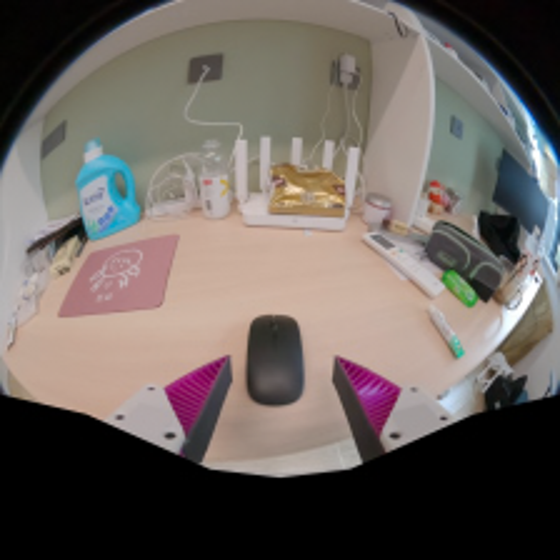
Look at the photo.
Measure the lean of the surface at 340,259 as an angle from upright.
Approximately 90°

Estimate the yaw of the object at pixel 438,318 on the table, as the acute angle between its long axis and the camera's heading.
Approximately 20°

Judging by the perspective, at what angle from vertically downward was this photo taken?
Approximately 48°

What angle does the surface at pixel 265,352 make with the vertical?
Approximately 85°

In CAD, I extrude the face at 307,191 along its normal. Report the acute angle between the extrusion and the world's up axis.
Approximately 56°

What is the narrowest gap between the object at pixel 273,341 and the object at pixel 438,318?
Approximately 210mm

